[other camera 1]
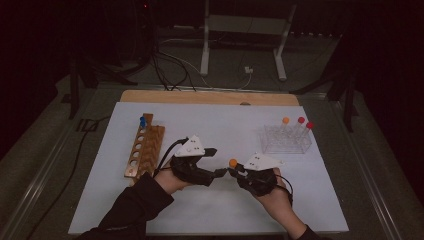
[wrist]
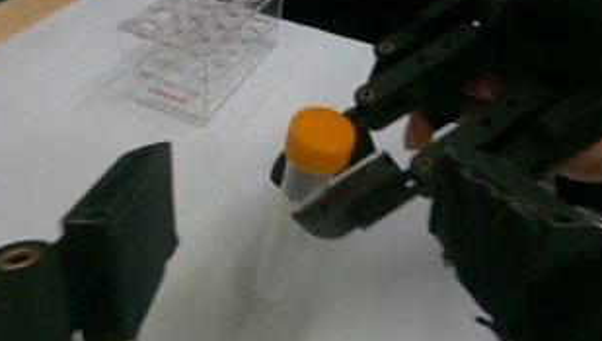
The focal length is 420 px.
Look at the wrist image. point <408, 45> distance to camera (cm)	17.7
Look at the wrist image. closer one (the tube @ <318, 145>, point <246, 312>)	tube @ <318, 145>
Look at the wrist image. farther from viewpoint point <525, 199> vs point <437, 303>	point <437, 303>
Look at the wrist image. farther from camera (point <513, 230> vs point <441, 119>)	point <441, 119>
